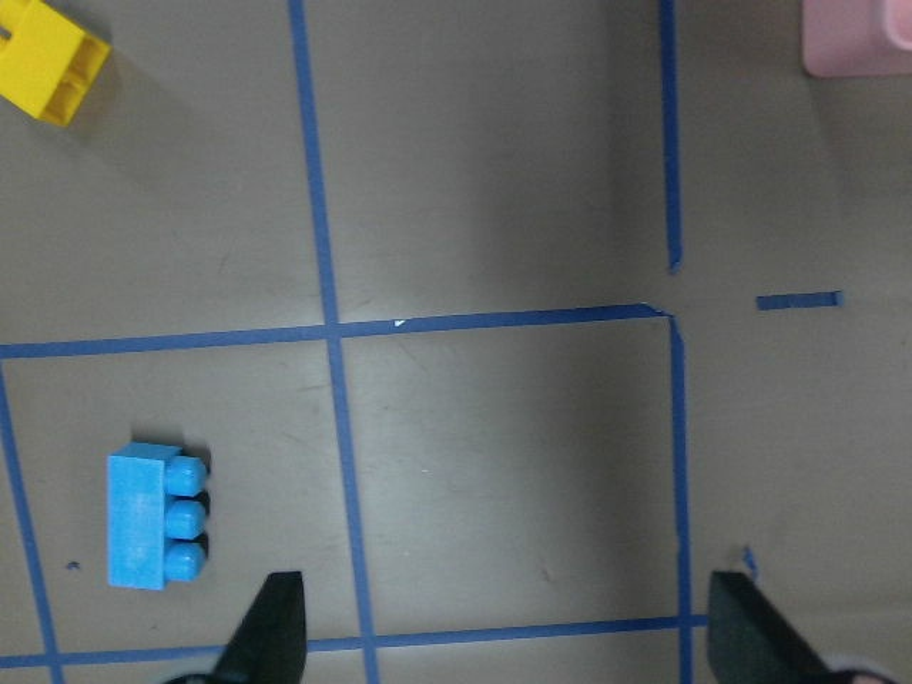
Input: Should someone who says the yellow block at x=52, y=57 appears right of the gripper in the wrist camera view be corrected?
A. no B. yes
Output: B. yes
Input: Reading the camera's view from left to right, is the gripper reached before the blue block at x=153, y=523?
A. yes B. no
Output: B. no
